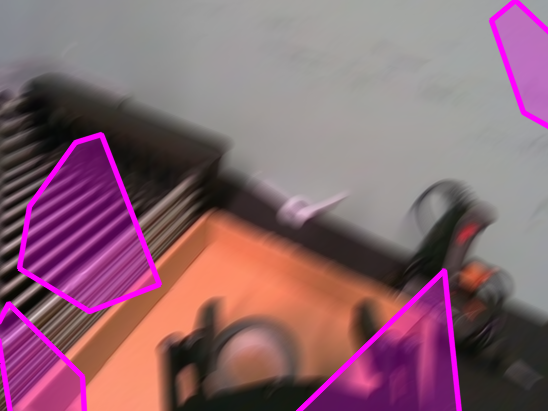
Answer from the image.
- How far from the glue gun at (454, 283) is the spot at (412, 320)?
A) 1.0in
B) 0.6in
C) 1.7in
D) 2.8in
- C
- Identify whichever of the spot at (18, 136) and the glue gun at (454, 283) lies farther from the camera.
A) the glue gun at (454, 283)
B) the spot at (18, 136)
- B
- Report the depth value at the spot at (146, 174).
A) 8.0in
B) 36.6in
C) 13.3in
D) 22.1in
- C
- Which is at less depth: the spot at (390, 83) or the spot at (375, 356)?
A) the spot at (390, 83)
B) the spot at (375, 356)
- B
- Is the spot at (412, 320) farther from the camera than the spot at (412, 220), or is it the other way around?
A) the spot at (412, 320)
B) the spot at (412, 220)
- B
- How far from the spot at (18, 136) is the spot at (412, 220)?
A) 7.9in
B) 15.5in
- B
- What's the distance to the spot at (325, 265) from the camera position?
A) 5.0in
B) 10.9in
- B
